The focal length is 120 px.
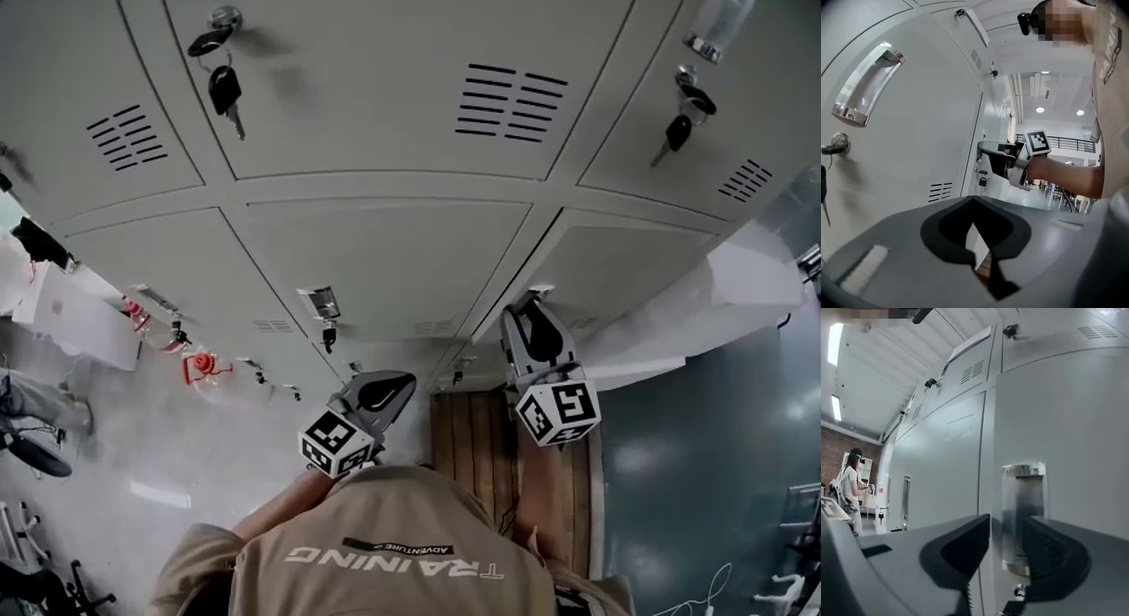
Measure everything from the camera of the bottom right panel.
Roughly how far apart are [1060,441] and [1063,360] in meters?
0.140

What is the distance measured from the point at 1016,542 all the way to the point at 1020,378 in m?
0.225

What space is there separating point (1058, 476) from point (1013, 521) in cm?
6.6

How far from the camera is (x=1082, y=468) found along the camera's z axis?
0.076m

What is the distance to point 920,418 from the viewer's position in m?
0.371

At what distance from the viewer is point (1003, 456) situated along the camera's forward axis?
13.6 cm

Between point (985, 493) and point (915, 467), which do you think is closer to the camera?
point (985, 493)

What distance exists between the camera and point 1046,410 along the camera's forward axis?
0.110 metres

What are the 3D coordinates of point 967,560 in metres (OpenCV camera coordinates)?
(-0.009, 0.072, 0.073)

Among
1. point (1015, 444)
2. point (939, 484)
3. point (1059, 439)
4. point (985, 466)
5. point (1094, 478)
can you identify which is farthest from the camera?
point (939, 484)

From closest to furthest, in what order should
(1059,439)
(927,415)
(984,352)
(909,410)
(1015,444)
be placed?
1. (1059,439)
2. (1015,444)
3. (984,352)
4. (927,415)
5. (909,410)

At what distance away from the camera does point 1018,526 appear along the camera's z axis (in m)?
0.114

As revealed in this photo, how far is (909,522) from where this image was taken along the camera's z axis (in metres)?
0.265

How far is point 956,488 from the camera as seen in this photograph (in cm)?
17.7

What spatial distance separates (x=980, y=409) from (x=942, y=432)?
101 mm

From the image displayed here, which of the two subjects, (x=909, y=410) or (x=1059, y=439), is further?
(x=909, y=410)

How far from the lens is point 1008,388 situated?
0.156m

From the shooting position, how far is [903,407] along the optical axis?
2644 millimetres

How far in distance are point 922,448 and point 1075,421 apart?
0.312m

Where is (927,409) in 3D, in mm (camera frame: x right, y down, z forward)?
(-161, -166, 359)

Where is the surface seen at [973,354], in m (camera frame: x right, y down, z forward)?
(-0.023, -0.327, 0.281)

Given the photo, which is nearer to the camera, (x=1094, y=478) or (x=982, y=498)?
(x=1094, y=478)

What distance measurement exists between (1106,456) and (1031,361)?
190 millimetres
